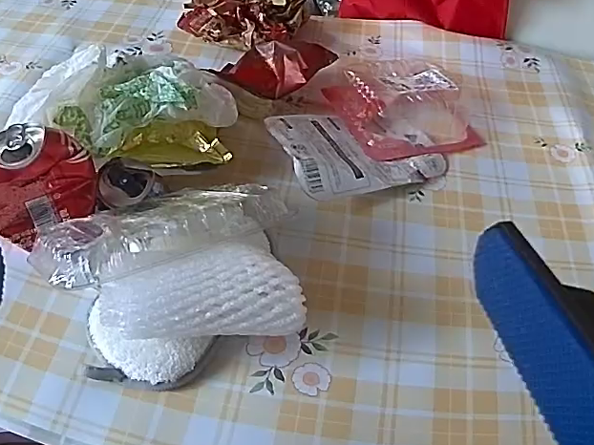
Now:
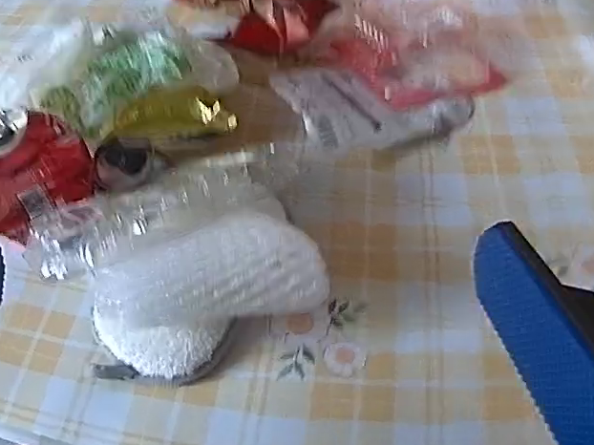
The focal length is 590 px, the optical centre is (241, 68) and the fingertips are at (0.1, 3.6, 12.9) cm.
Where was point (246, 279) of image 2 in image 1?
[235, 303]
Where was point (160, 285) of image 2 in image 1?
[161, 301]
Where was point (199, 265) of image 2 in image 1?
[195, 287]
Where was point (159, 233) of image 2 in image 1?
[160, 254]
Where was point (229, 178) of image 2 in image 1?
[225, 210]
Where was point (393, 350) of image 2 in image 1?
[355, 377]
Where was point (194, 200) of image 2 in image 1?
[193, 227]
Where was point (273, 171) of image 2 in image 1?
[264, 208]
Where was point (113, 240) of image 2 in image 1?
[118, 257]
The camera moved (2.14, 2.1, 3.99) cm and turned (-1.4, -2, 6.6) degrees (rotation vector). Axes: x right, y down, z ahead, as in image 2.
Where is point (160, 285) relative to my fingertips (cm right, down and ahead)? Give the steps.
Match in image 1: (161, 301)
Lens distortion: large, but it mostly cancels out here
Corrected for the turn = (161, 301) rotated by (1.4, 2, -6.6) degrees = (209, 290)
Disparity in x = 209 - 160 = 49 px
Pixels from centre = 209 - 241 = -32 px
Depth = (focal length * move right - pixels from centre * move ahead) / disparity = (590 * 2.14 - (-32) * 3.99) / 49 = (1262.6 - (-127.68)) / 49 = 1390.28 / 49 = 28.4 cm
Right of the camera ≈ -4.1 cm
Down from the camera ≈ 11.0 cm
From the fingertips = (right, down, depth) - fingertips = (-4.1, 11.0, 28.4) - (0.1, 3.6, 12.9) = (-4.2, 7.4, 15.5) cm
Would closing now pinch that exact spot? no
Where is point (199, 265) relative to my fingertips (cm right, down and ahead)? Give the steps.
Match in image 1: (195, 287)
Lens distortion: small
Corrected for the turn = (195, 287) rotated by (1.4, 2, -6.6) degrees = (240, 273)
Disparity in x = 240 - 199 = 41 px
Pixels from centre = 240 - 241 = -1 px
Depth = (focal length * move right - pixels from centre * move ahead) / disparity = (590 * 2.14 - (-1) * 3.99) / 41 = (1262.6 - (-3.99)) / 41 = 1266.59 / 41 = 30.9 cm
Right of the camera ≈ -2.3 cm
Down from the camera ≈ 10.8 cm
From the fingertips = (right, down, depth) - fingertips = (-2.3, 10.8, 30.9) - (0.1, 3.6, 12.9) = (-2.4, 7.2, 18.0) cm
Would closing now pinch that exact spot? no
